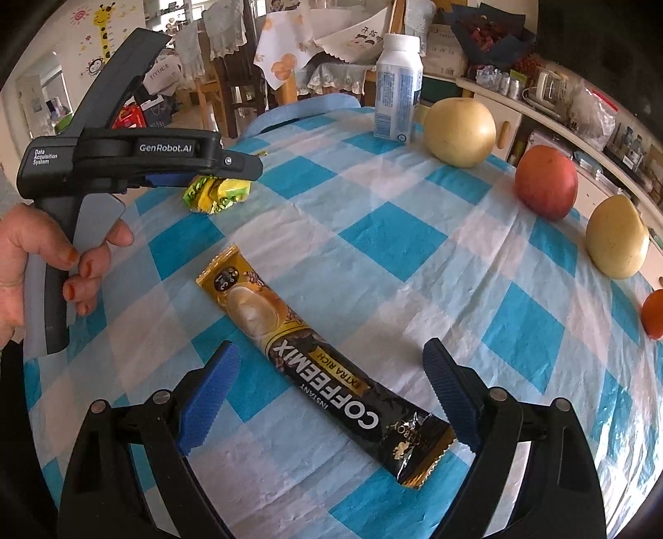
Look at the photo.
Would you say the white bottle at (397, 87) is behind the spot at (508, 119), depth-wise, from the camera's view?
No.
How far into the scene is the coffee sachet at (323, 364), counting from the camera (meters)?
0.102 meters.
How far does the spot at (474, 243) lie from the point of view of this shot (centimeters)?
16.0 centimeters.
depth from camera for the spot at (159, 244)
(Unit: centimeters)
16.7 centimeters.
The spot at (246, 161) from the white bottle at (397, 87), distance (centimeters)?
18.3 centimeters.
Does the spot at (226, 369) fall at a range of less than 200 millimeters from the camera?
Yes.
